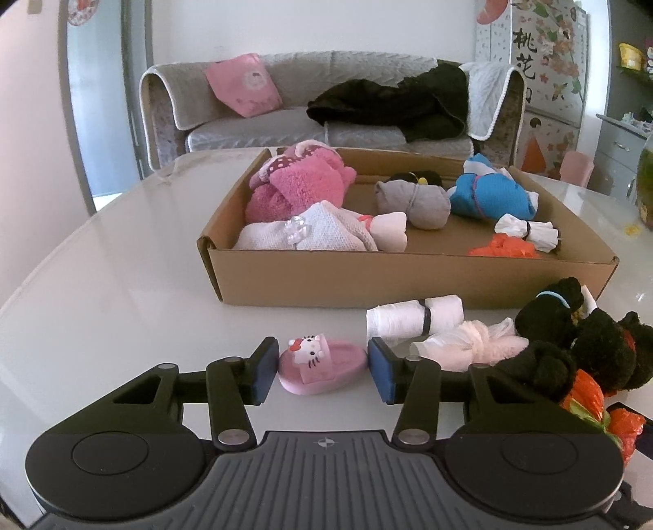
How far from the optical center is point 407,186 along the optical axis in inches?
10.37

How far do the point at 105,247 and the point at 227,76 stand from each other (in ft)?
4.446

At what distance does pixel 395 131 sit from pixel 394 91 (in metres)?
0.193

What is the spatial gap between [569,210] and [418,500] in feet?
1.043

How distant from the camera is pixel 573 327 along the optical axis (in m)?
0.135

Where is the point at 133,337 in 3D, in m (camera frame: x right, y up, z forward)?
(-0.133, -0.041, 0.178)

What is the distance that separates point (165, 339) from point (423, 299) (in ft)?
0.546

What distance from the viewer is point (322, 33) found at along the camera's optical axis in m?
1.309

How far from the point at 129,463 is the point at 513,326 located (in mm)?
186

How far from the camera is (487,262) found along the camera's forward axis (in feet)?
0.548

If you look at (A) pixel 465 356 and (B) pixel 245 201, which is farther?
(B) pixel 245 201

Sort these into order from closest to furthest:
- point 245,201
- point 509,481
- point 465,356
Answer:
point 509,481, point 465,356, point 245,201

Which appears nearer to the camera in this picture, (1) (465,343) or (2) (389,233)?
(1) (465,343)

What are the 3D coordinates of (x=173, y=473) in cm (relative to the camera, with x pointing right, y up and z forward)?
(-2.9, -3.6, 4.3)

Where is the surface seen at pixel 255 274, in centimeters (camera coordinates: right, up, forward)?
(-4.3, 0.2, 18.1)

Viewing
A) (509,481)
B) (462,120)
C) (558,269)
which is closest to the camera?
(509,481)

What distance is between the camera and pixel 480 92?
919 millimetres

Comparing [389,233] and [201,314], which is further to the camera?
[389,233]

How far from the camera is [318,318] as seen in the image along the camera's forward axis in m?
0.196

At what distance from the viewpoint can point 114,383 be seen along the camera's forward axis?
0.148m

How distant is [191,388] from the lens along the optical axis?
91mm

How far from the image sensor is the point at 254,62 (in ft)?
4.168

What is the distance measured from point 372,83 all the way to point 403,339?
1.260m
